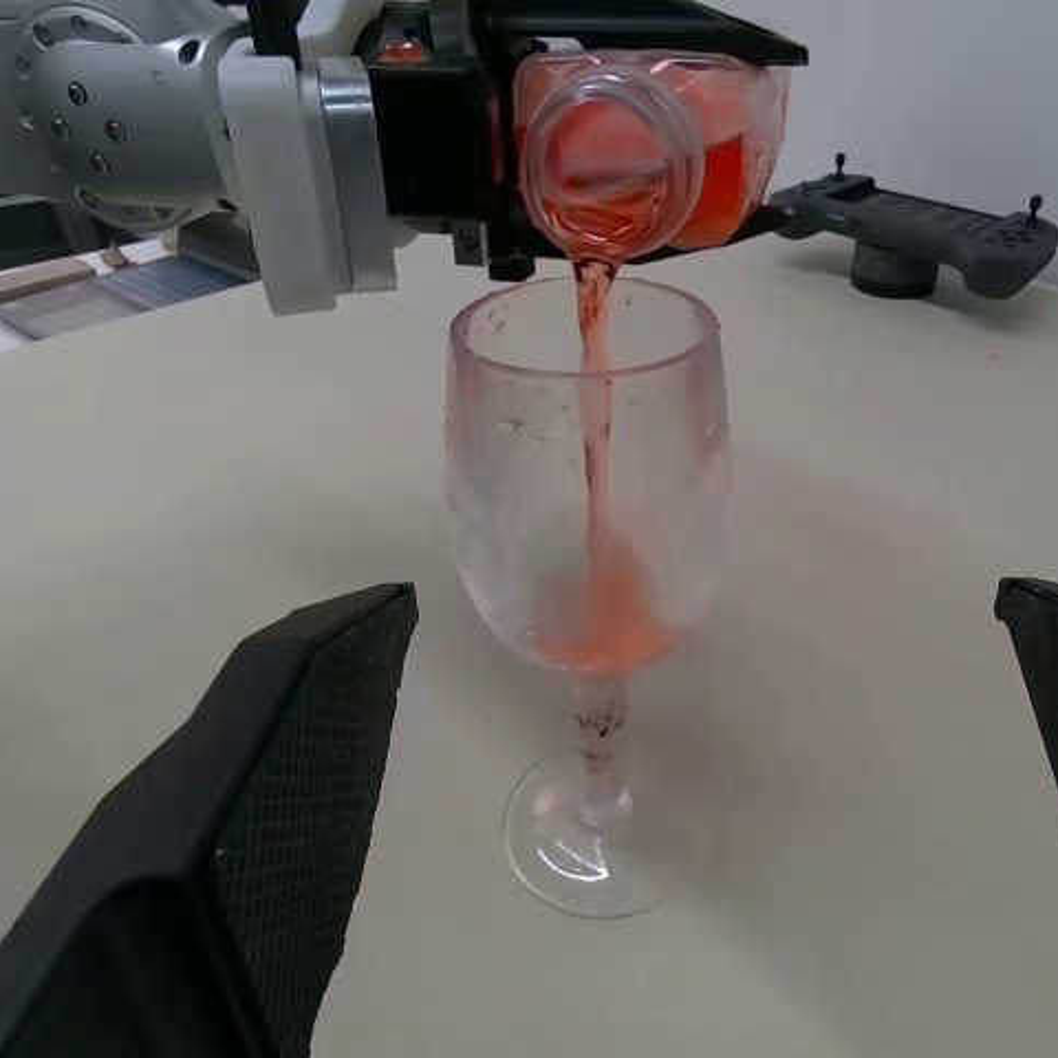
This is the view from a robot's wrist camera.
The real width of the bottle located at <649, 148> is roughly 1.6in.
